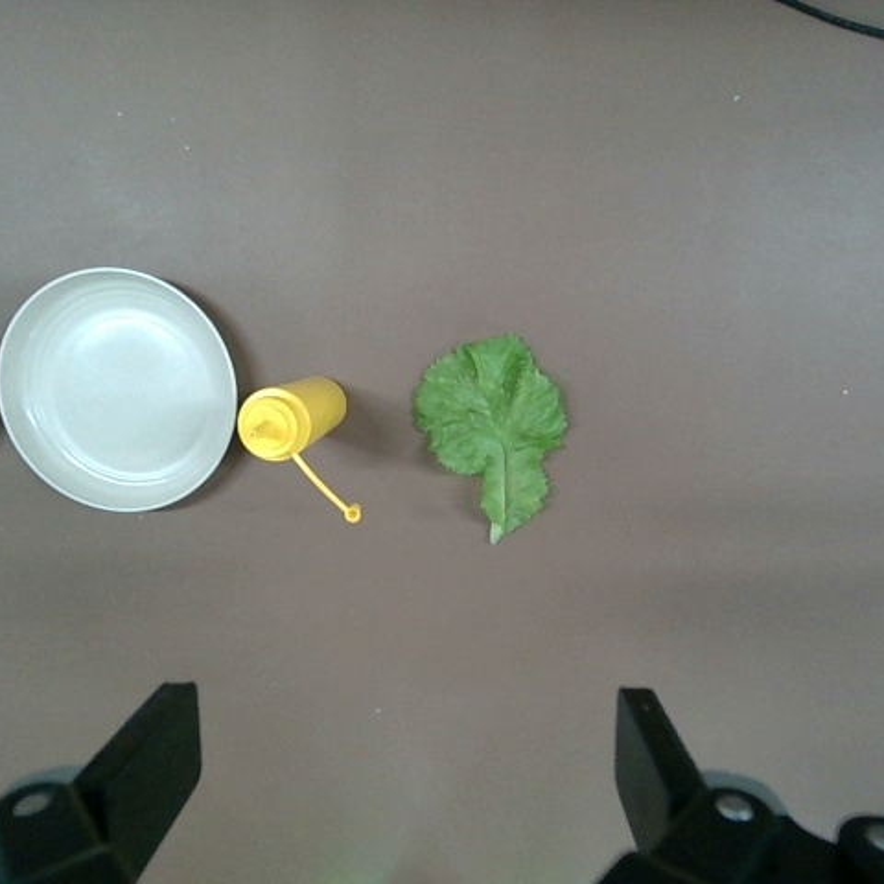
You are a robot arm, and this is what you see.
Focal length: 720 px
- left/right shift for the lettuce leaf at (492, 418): 1.6 inches right
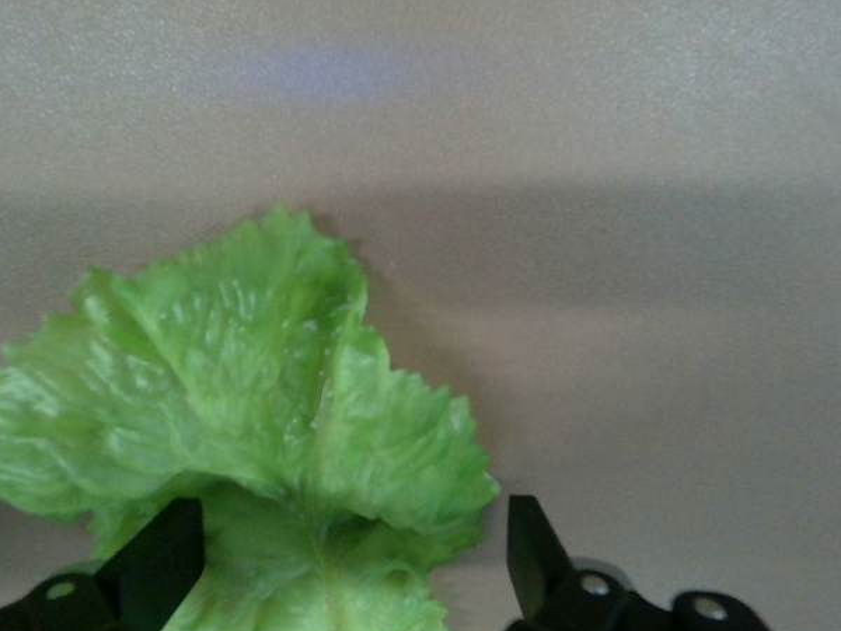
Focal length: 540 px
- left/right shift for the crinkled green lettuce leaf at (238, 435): 1.0 inches left
